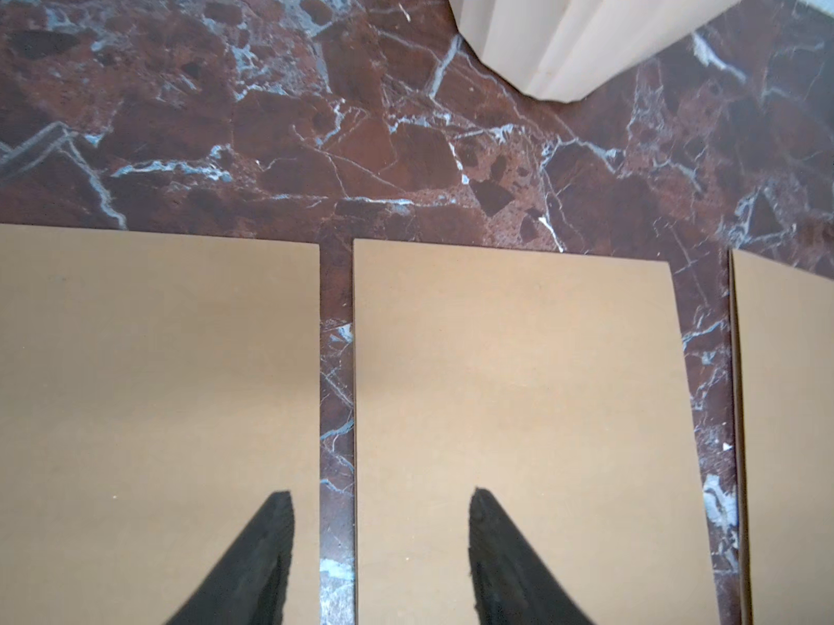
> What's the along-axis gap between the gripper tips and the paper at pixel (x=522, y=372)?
115 millimeters
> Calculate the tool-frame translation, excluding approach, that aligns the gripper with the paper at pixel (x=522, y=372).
88 millimeters right, 41 millimeters down
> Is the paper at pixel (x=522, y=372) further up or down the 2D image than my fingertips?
up
